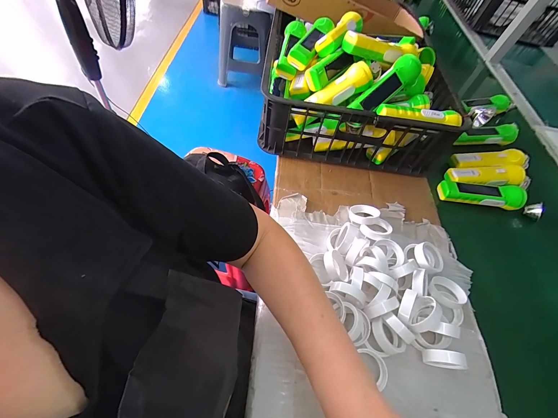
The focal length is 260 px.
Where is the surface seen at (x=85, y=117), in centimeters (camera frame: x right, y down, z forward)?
(-12.2, -5.8, 16.5)

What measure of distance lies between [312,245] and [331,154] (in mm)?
213

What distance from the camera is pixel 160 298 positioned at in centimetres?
18.3

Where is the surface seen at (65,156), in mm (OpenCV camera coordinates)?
(-126, -31, 155)

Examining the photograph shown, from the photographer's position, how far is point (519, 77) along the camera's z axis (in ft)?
2.65

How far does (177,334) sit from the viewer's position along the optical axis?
0.614ft

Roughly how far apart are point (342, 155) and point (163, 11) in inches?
60.71

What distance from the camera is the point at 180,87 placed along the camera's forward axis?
1827mm

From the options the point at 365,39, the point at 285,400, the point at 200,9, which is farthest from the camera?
the point at 200,9

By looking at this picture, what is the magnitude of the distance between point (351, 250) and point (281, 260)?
0.17 metres

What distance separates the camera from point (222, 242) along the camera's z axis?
30.2 cm

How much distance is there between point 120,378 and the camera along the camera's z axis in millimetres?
158

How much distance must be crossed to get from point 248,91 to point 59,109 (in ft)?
5.11

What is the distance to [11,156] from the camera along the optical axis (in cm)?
13.6

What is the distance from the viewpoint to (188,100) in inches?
73.38

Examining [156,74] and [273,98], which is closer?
[273,98]

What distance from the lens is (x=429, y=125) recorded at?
0.45 meters

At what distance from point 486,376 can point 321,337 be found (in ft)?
0.94

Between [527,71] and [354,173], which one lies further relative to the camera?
[527,71]

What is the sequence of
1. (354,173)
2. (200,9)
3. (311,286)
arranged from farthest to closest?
(200,9) → (354,173) → (311,286)

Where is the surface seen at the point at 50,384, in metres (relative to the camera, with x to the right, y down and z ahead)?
(-0.123, 0.094, 0.141)

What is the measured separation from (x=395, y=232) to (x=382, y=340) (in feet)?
0.65

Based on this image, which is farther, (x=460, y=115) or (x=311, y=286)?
(x=460, y=115)
